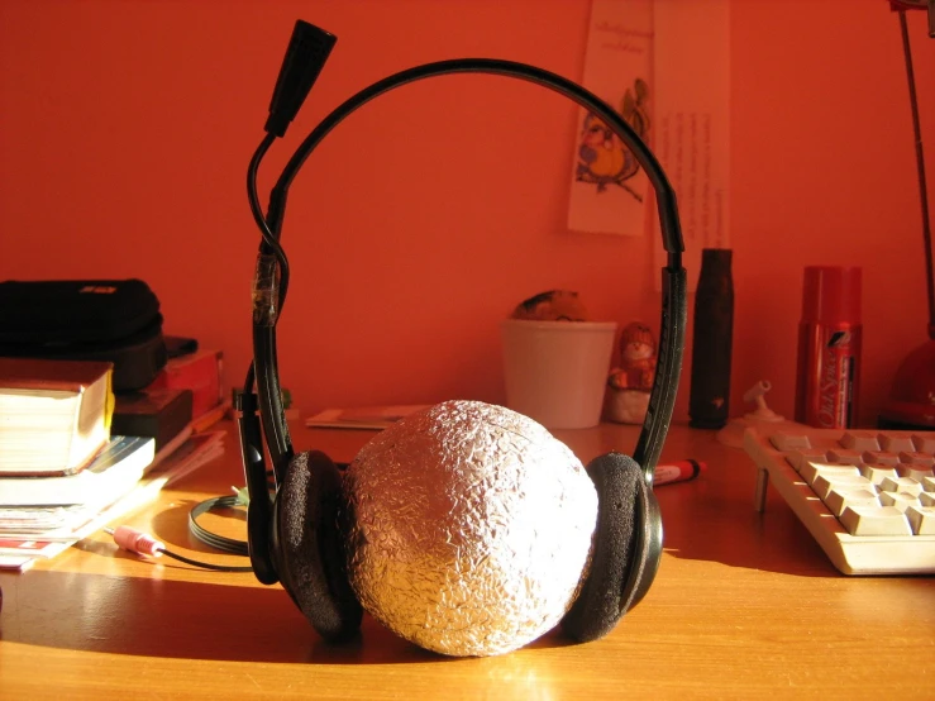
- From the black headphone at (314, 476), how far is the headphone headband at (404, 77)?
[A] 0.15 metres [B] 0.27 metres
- A
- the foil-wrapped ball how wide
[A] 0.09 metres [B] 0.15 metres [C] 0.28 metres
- A
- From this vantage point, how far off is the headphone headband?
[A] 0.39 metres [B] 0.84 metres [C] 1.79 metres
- A
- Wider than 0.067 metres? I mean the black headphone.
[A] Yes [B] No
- A
